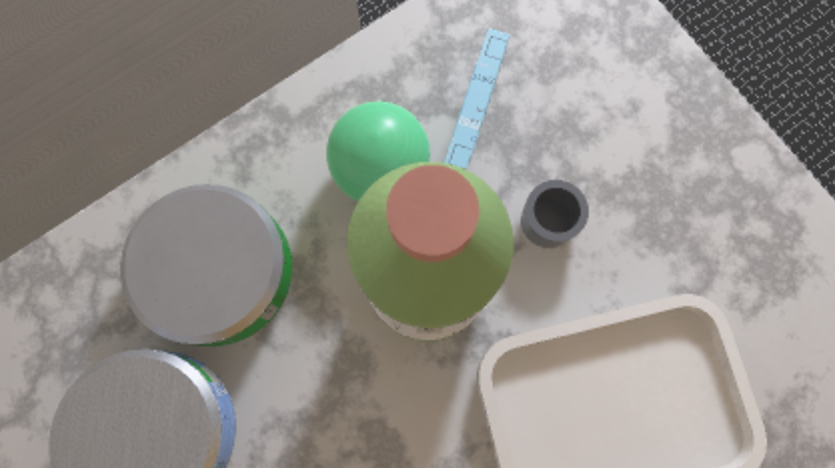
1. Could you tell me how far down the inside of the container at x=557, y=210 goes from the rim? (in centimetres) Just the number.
2.4
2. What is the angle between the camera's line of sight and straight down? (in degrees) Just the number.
12
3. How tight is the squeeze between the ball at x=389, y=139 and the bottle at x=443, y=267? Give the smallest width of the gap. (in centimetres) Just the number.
1.1
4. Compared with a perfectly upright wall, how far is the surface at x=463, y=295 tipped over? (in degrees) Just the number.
31
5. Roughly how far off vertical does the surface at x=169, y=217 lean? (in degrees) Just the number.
90
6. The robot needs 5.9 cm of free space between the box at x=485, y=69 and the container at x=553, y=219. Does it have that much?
No.
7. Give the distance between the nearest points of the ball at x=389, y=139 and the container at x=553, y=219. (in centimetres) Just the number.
5.7
